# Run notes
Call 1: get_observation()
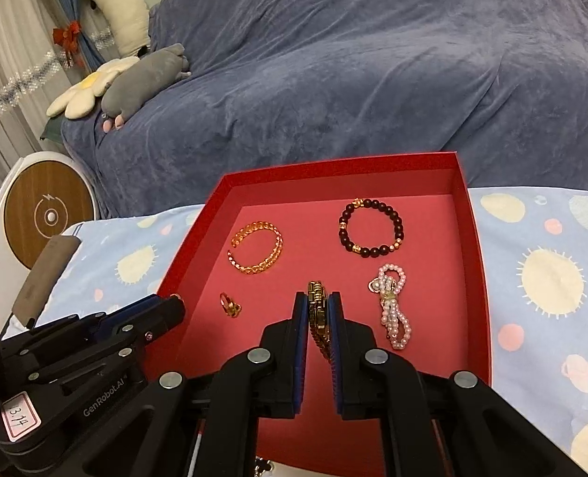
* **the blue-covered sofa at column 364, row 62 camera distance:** 57cm
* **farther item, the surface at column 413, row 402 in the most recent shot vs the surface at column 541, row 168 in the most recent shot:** the surface at column 541, row 168 in the most recent shot
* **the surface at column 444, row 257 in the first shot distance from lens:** 21cm
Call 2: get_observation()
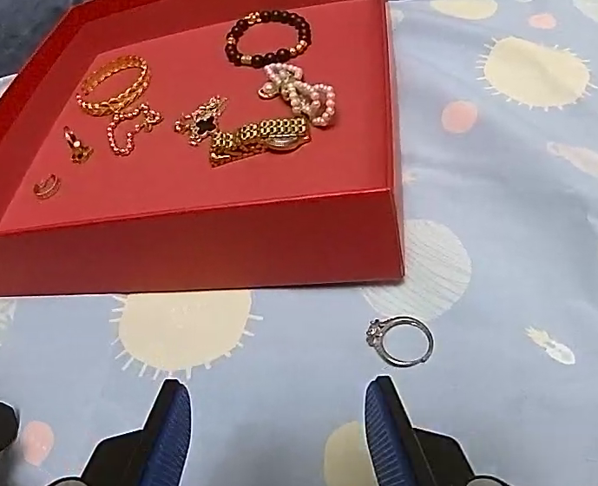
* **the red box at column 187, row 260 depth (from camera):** 20cm
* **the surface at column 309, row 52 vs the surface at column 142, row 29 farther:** the surface at column 142, row 29
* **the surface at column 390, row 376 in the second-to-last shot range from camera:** 7cm
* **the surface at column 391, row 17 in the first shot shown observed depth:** 68cm
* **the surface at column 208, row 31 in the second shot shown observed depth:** 37cm
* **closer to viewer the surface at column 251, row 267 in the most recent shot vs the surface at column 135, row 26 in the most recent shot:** the surface at column 251, row 267 in the most recent shot
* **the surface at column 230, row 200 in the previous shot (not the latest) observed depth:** 31cm
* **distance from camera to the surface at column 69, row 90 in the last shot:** 36cm
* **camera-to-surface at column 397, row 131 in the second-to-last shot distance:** 59cm
